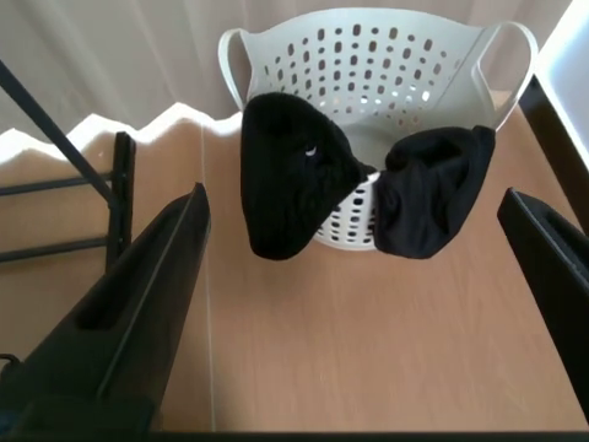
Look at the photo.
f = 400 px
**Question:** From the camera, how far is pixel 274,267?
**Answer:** 830 mm

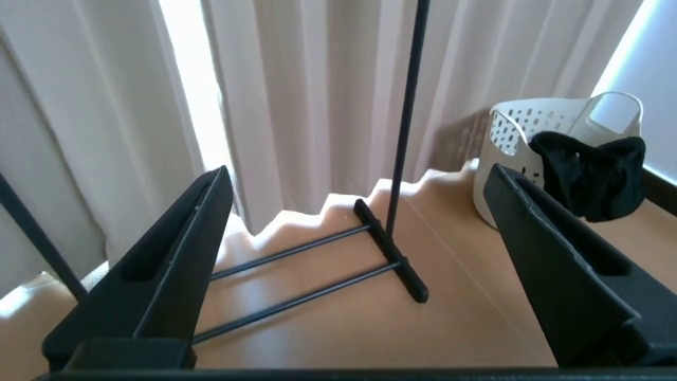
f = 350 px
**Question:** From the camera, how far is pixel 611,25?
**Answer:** 1168 mm

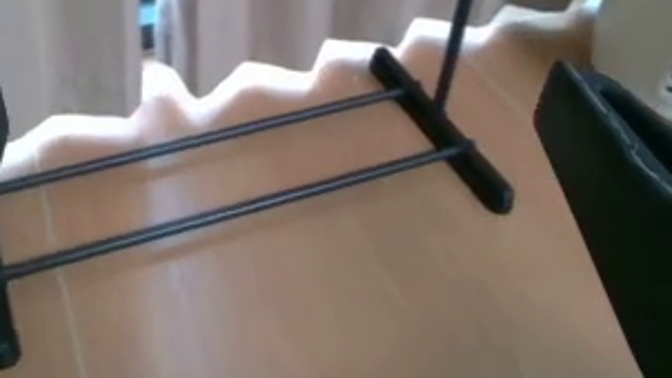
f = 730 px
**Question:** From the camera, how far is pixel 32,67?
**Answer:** 1079 mm

